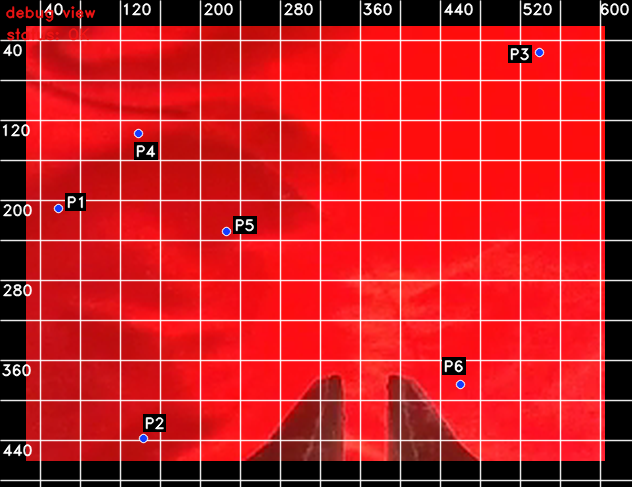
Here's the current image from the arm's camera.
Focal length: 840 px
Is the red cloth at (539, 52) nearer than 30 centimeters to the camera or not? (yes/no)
yes
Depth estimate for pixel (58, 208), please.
approximately 15.0 centimeters
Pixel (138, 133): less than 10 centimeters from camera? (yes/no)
no
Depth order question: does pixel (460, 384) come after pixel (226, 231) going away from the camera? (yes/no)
yes
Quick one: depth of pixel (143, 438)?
approximately 18.0 centimeters
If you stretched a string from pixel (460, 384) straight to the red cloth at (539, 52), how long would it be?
approximately 9.8 centimeters
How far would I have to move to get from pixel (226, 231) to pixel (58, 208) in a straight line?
approximately 3.0 centimeters
